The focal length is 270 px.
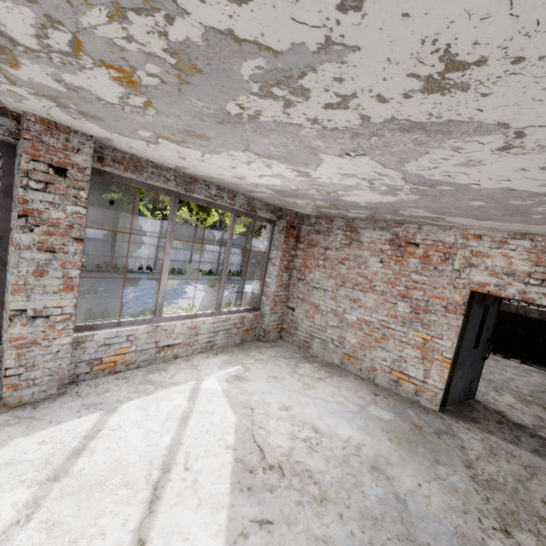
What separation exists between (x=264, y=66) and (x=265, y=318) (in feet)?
18.4

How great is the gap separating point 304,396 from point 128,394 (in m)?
2.63

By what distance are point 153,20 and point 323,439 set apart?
4179mm

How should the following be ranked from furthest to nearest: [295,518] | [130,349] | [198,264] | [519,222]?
[198,264], [130,349], [519,222], [295,518]

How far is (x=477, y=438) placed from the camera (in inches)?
165

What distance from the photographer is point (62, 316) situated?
129 inches

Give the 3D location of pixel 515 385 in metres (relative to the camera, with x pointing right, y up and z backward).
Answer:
(6.07, -2.80, -6.82)

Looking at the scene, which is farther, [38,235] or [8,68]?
[38,235]

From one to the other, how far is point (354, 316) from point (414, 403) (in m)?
1.88

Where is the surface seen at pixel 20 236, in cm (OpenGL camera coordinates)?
(-263, 38, -285)

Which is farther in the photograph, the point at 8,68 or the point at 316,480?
the point at 316,480

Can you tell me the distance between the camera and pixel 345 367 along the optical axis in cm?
588

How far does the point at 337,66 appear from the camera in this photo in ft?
4.04

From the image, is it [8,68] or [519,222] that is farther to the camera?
[519,222]

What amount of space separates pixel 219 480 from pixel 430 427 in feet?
11.1

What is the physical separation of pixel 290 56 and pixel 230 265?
80.6 feet

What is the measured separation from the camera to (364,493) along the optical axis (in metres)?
2.84

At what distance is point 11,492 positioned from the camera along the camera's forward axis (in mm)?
2221

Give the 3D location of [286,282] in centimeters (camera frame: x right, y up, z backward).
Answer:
(33, -24, -673)

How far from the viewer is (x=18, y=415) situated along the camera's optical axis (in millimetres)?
3010

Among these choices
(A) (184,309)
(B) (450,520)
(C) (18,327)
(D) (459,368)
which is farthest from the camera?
(A) (184,309)

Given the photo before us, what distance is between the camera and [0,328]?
3.11 metres

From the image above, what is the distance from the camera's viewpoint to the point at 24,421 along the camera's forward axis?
9.70 ft
